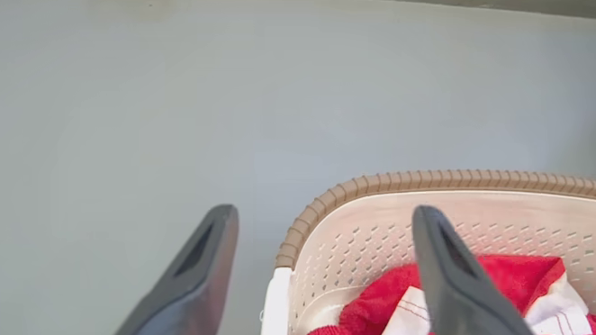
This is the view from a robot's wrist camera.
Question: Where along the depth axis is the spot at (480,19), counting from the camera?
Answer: Somewhere near 56.8 centimeters.

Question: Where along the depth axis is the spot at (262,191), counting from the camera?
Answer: Somewhere near 39.6 centimeters.

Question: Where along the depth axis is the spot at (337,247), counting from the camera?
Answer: Somewhere near 27.0 centimeters.

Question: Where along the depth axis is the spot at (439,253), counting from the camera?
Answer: Somewhere near 8.7 centimeters.

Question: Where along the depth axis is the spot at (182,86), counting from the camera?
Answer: Somewhere near 44.4 centimeters.

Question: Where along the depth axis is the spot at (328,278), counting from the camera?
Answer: Somewhere near 29.8 centimeters.

